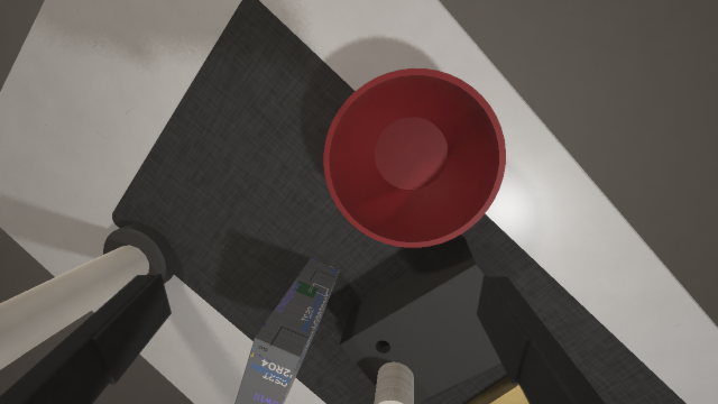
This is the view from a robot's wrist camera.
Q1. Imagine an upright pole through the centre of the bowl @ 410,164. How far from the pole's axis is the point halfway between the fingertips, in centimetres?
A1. 3.4 centimetres

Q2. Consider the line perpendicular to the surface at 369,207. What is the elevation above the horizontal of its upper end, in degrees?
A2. 23°

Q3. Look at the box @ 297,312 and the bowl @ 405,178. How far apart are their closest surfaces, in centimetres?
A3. 8.8 centimetres

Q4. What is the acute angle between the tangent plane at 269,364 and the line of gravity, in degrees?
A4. 90°

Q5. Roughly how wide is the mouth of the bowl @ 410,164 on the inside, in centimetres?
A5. 13.4 centimetres

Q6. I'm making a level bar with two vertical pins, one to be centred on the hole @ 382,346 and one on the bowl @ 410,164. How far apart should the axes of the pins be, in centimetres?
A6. 18.8 centimetres

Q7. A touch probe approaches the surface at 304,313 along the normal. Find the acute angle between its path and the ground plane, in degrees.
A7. 0°

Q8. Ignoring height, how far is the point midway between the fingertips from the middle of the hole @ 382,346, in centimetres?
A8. 16.8 centimetres

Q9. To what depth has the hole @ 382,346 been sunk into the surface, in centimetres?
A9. 1.6 centimetres

